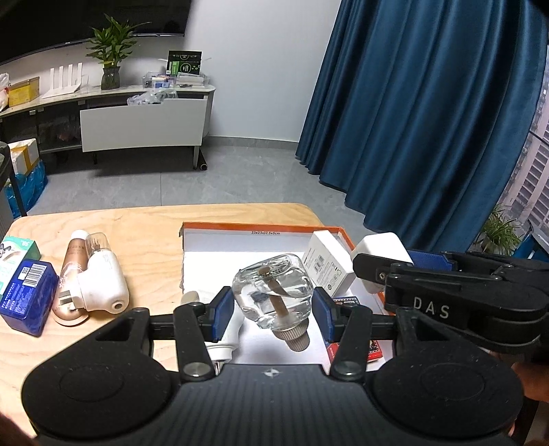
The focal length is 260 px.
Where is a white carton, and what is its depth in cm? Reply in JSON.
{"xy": [327, 264], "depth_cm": 30.1}
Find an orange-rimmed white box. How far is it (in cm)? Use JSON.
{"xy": [260, 229], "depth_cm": 33.2}
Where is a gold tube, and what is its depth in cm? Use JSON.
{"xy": [70, 274], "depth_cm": 21.9}
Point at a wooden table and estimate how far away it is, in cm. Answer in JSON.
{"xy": [148, 240], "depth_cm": 32.9}
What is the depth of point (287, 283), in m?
0.134
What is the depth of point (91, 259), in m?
0.216
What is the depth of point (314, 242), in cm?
31.6
